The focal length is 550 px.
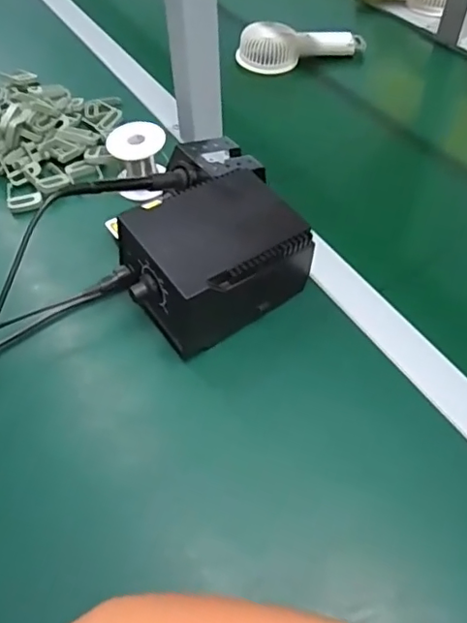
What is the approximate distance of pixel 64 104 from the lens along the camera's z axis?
69.5 cm

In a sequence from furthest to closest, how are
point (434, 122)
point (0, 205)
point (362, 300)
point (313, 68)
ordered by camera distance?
1. point (434, 122)
2. point (313, 68)
3. point (0, 205)
4. point (362, 300)

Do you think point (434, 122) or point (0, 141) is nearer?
point (0, 141)

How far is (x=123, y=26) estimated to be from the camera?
2049 mm

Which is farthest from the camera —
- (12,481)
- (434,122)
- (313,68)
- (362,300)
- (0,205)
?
(434,122)

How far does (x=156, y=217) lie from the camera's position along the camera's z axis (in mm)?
473

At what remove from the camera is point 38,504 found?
47.9 cm

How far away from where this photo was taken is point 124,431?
1.662ft

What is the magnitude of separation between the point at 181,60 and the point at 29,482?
0.444 m

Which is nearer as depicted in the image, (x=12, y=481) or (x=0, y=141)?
(x=12, y=481)

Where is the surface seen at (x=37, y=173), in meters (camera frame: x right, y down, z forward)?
(-0.232, -0.163, 0.632)

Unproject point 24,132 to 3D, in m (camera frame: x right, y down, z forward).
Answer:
(-0.253, -0.218, 0.644)

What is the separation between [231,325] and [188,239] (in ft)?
0.299

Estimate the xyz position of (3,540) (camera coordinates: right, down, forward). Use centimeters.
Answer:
(-19.1, 18.7, 46.3)

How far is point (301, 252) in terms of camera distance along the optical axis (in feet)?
1.608

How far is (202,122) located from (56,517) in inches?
17.29

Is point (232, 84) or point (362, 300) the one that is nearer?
point (362, 300)

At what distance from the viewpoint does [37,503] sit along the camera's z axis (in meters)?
0.478

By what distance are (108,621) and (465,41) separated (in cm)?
83.5

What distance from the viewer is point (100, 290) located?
50.2 centimetres

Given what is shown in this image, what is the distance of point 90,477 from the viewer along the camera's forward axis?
495 mm

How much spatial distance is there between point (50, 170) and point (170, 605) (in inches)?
19.78

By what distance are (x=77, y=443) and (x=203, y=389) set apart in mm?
122
